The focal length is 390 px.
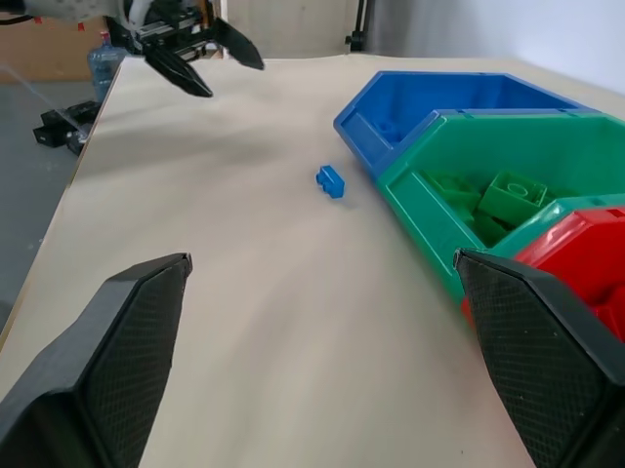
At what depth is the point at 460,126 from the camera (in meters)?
0.258

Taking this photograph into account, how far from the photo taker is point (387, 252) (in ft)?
0.848

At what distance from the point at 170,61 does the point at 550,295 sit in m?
0.372

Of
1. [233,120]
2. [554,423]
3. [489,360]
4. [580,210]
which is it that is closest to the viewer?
[554,423]

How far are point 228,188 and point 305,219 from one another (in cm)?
7.4

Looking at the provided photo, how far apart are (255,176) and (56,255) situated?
159 millimetres

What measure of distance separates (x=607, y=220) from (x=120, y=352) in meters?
0.188

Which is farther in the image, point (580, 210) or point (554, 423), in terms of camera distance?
point (580, 210)

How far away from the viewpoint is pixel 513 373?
7.7cm

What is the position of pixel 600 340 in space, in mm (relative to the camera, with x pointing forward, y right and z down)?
(61, 47, 18)

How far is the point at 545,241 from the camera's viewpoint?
0.556 ft

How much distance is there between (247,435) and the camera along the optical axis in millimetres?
156

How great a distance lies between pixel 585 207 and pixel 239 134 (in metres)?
0.317

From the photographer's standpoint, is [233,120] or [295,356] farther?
[233,120]

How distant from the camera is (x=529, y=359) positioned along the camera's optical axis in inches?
2.81

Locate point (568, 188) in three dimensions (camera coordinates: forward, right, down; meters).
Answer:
(0.303, 0.208, -0.034)

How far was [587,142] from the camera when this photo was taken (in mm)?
290

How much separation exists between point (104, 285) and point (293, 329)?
0.138 metres

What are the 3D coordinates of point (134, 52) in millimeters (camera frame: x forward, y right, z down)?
(361, -162, -169)

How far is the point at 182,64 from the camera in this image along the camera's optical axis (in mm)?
358

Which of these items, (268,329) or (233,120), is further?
(233,120)

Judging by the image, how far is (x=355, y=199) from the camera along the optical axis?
1.024ft

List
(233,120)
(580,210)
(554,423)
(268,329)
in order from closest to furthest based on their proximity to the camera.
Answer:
(554,423) → (580,210) → (268,329) → (233,120)
